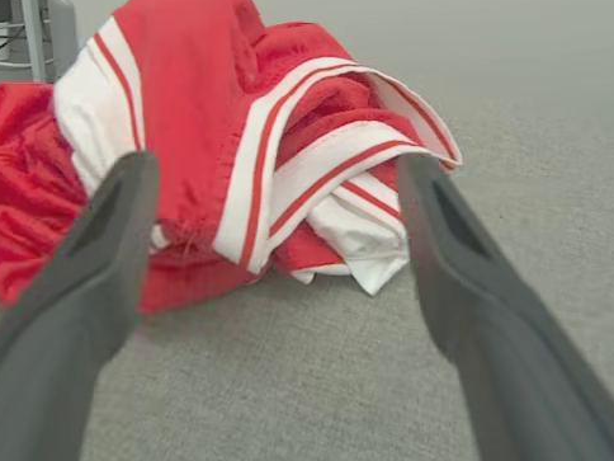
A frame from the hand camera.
Along the camera's viewing axis, point (232, 327) is 274 millimeters out.
The Euclidean distance from point (190, 268) to point (232, 327) measures 33 millimeters.
Relative to the camera, point (428, 253) sits at a depth of 87 millimeters.
Measured from the camera, point (324, 98) is 276 millimeters away.
The distance between the camera and point (349, 412) comes out to 248 millimeters.
The direct distance between point (307, 205) and point (567, 409) works out to 210 millimeters.
The camera depth at point (307, 205) is 273 millimeters.
Between point (567, 409) and point (190, 268), the one that lies farther from the camera is point (190, 268).
